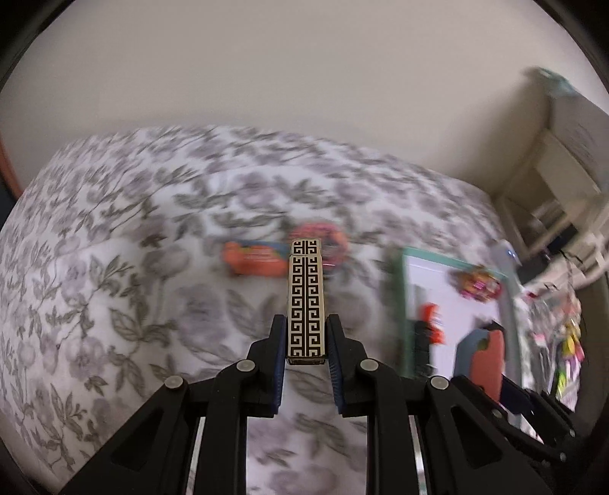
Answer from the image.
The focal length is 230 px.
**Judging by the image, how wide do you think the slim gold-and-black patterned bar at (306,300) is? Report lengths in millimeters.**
Approx. 19 millimeters.

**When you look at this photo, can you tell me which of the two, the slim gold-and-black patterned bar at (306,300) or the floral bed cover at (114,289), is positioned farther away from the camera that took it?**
The floral bed cover.

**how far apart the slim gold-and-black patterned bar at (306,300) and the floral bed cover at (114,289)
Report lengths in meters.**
Approx. 0.252 meters.

